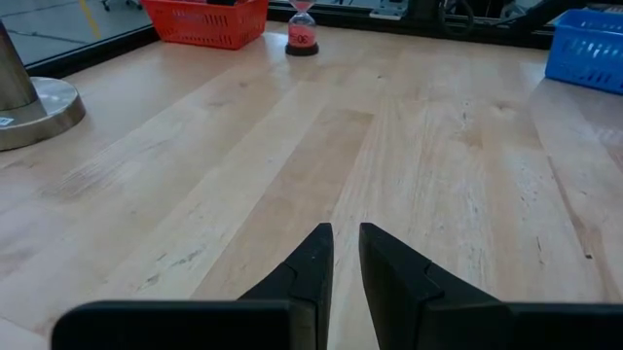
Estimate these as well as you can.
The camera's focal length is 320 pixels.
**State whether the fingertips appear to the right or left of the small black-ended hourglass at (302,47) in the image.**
right

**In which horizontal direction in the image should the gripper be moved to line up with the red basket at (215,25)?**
left

